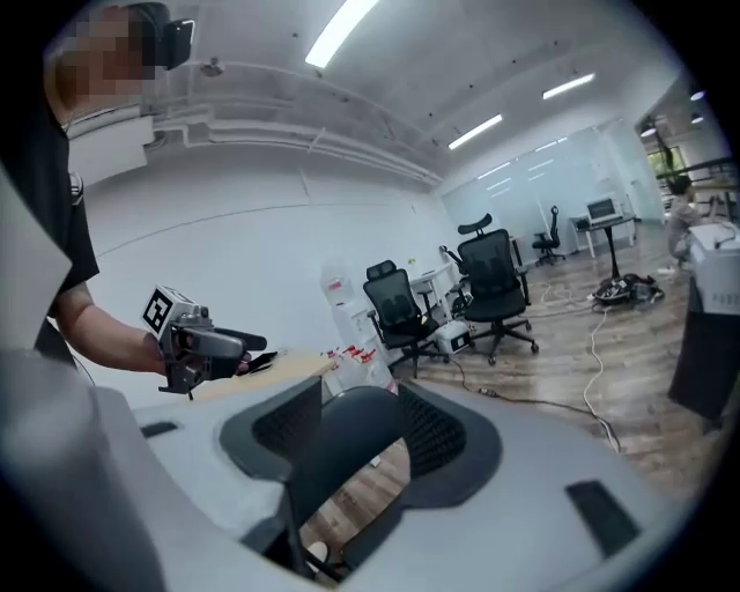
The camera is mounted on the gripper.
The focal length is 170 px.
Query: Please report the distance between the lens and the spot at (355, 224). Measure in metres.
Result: 2.451 metres
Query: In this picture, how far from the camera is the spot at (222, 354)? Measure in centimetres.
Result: 18.5 centimetres
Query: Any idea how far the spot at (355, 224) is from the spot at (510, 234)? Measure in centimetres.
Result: 380.8 centimetres
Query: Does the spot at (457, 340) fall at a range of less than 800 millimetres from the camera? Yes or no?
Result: no
